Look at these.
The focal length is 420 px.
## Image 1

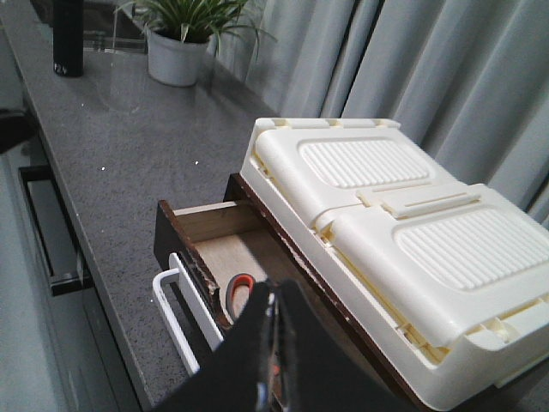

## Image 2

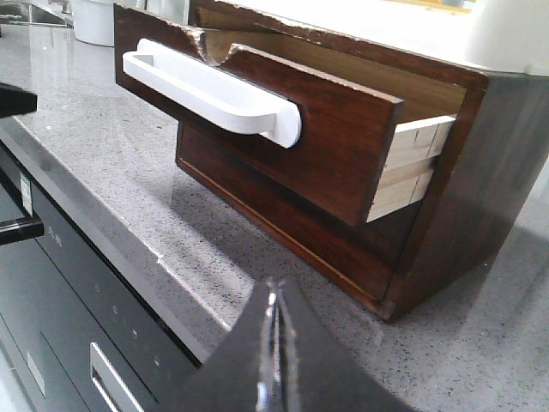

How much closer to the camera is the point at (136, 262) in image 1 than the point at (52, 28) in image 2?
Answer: 61.0 cm
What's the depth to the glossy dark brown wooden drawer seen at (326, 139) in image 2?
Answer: 26.0 cm
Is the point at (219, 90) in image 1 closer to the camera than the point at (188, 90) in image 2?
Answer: No
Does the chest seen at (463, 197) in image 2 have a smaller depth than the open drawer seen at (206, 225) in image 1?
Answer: Yes
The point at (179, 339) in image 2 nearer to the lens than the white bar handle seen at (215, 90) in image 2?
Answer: No
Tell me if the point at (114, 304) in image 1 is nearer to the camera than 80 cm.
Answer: Yes
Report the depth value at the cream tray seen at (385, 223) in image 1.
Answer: 38.1 cm
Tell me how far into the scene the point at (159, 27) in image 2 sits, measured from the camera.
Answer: 36.2 cm
